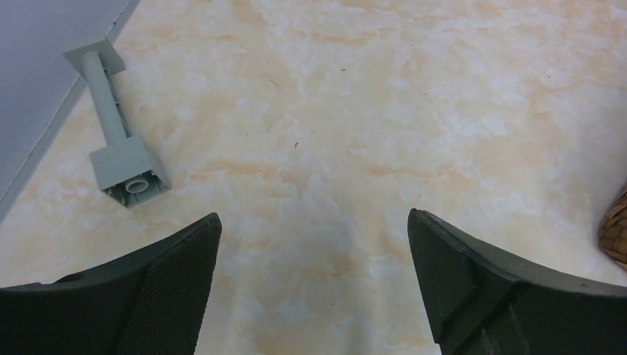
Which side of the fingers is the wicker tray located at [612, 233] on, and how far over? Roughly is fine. right 18 cm
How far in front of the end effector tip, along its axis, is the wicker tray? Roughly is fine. 2 cm
